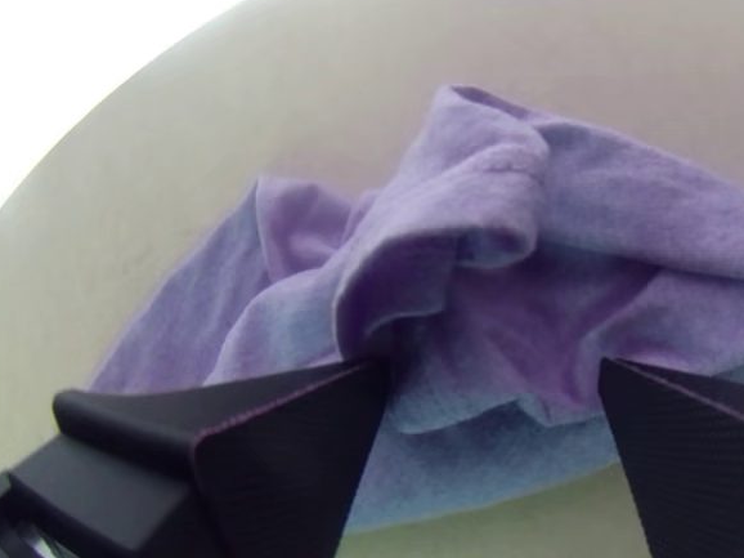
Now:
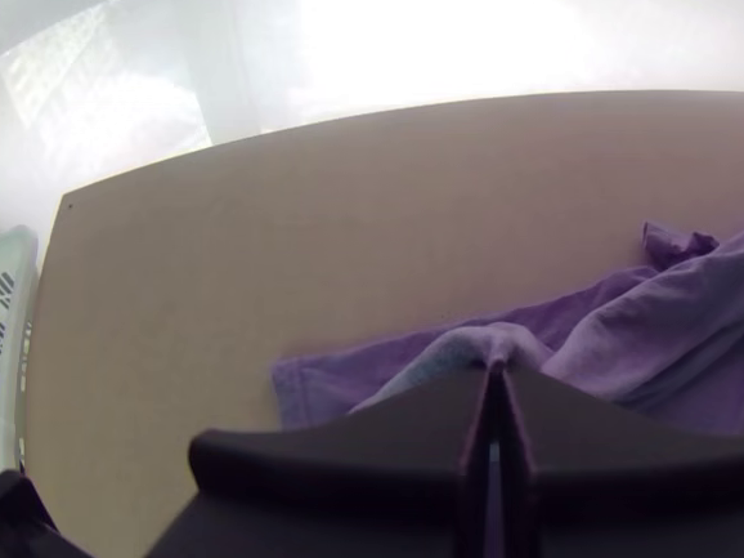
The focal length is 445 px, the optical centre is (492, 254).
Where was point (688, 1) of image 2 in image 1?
out of view
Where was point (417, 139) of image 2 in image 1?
[268, 37]
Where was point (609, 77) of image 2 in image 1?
out of view
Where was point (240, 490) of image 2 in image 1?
on the gripper
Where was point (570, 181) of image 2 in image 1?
[547, 33]
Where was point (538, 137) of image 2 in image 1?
out of view
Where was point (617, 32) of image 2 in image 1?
out of view
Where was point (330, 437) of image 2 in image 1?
on the gripper
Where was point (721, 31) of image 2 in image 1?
out of view
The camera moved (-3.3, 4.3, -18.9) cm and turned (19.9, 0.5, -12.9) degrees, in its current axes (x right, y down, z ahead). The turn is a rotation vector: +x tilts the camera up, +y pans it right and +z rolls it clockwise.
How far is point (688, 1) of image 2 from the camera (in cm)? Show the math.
Match in image 1: out of view, so can't triangulate
Depth ≈ 69.9 cm
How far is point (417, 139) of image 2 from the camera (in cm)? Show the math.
Match in image 1: (268, 37)
Lens distortion: too large to triangulate
Depth ≈ 43.3 cm
